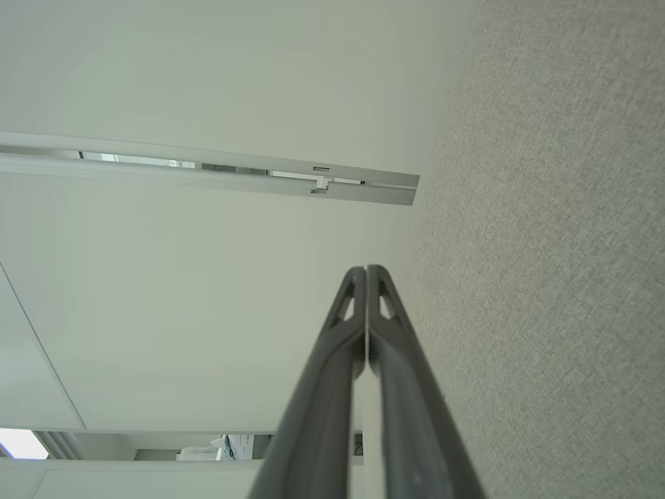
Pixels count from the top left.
further back: the spot at pixel (497, 427) or the spot at pixel (379, 208) - the spot at pixel (379, 208)
distance camera to the spot at pixel (339, 253) - 87.7 cm
the spot at pixel (230, 150) depth - 73.0 cm
estimated 3D distance, the spot at pixel (296, 86) to the spot at pixel (497, 427) - 64.3 cm
measured depth of the spot at pixel (296, 86) - 66.2 cm
the spot at pixel (603, 434) z distance from camera - 14.4 cm
distance from camera to the spot at pixel (506, 72) - 23.6 cm
3D dist the spot at pixel (230, 150) to the spot at pixel (506, 72) - 60.3 cm
